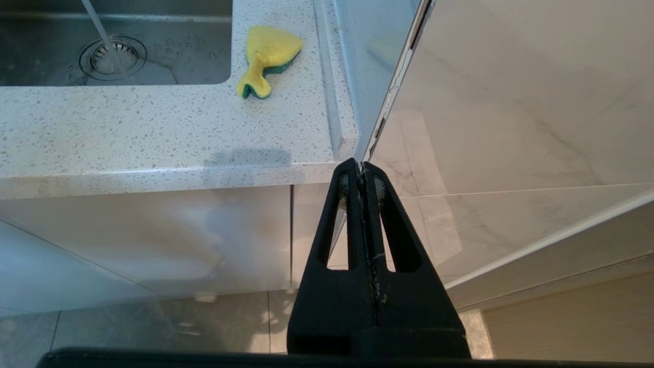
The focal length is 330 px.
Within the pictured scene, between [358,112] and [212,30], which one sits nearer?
[358,112]

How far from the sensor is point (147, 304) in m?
1.029

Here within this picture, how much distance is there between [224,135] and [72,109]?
0.141 meters

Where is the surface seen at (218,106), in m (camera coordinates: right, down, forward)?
(-0.108, -0.078, 0.318)

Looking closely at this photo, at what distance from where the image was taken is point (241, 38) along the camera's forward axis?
0.365 meters

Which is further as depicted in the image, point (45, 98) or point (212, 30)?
point (212, 30)

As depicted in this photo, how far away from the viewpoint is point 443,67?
17.8 centimetres

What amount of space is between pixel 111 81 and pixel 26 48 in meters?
0.189

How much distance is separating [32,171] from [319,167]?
9.40 inches

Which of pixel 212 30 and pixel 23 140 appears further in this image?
pixel 212 30

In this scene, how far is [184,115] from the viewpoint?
0.309 m

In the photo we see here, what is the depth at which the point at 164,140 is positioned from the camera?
0.295 metres

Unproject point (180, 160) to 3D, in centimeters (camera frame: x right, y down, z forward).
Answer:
(-13.2, -2.3, 28.8)

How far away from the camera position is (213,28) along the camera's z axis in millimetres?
697

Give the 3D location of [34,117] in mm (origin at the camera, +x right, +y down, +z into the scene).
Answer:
(-265, -62, 291)

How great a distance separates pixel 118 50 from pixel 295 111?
0.563 m

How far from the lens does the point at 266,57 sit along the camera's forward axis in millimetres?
329

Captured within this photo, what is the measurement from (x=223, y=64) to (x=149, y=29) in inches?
7.95

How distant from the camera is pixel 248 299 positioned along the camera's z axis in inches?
41.75

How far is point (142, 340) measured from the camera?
3.239 ft

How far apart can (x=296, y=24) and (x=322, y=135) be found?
0.159 m
